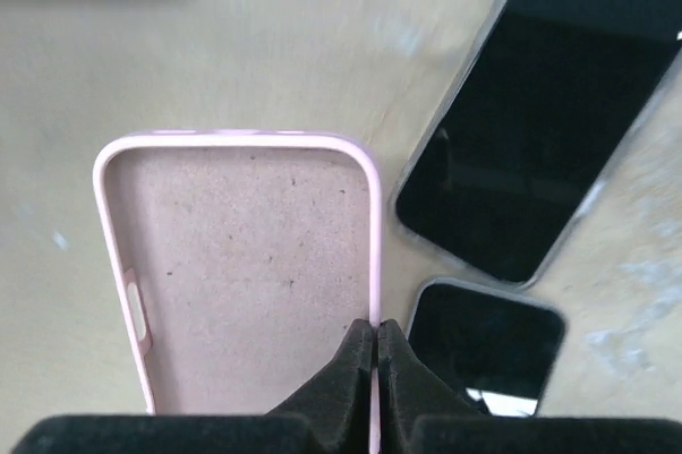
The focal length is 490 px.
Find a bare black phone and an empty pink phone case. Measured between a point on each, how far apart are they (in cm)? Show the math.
Bare black phone: at (486, 340), depth ≈ 22.5 cm
Empty pink phone case: at (243, 260), depth ≈ 14.4 cm
Gap across the image ≈ 9.5 cm
Depth gap = 22.5 - 14.4 = 8.1 cm
Straight-line distance = √(gap across the image² + depth gap²) = √(9.5² + 8.1²) = 12.5 cm
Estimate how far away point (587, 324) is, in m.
0.229
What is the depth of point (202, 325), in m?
0.153
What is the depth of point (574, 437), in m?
0.034
